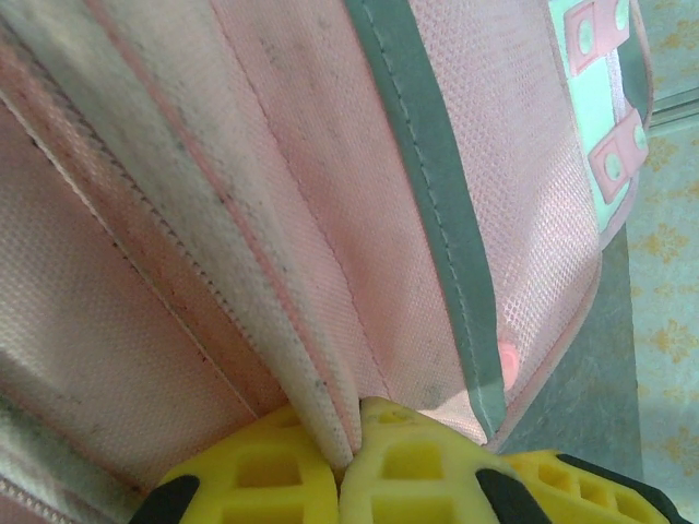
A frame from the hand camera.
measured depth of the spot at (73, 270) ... 6.1 centimetres
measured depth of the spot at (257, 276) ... 6.2 centimetres
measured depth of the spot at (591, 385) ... 44.5 centimetres
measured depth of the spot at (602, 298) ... 49.8 centimetres
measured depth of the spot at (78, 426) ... 6.5 centimetres
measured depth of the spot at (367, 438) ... 7.3 centimetres
